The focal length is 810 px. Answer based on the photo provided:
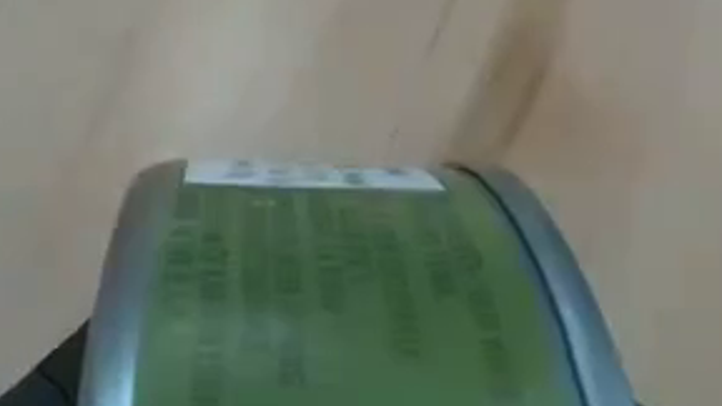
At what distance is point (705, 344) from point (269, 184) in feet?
0.307

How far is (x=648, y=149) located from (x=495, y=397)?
0.095 metres

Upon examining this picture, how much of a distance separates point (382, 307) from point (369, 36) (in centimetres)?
7.5

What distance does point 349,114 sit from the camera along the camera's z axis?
0.446 feet

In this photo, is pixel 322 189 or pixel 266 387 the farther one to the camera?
pixel 322 189

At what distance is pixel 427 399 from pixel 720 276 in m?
0.101

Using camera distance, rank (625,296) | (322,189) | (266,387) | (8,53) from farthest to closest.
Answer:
(625,296) > (8,53) > (322,189) > (266,387)

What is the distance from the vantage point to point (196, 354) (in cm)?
6.6

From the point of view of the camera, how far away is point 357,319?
7.2 cm

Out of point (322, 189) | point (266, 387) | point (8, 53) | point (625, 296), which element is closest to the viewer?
point (266, 387)

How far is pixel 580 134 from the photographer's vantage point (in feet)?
0.486

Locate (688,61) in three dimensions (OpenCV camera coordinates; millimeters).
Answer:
(57, -25, 157)

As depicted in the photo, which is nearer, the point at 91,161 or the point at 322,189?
the point at 322,189

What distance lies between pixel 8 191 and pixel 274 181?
5.3 centimetres

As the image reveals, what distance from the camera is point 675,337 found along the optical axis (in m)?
0.148

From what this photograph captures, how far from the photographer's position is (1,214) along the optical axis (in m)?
0.117

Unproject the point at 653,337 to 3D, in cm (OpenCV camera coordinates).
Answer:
(4.7, 2.2, 14.7)

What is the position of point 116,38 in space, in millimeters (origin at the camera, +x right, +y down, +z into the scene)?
(-39, -27, 126)

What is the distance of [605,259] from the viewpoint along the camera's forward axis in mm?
146

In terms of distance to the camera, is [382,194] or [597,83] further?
[597,83]

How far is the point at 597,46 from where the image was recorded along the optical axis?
15.2cm

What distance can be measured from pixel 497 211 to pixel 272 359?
0.104 ft

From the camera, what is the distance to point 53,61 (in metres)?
0.122
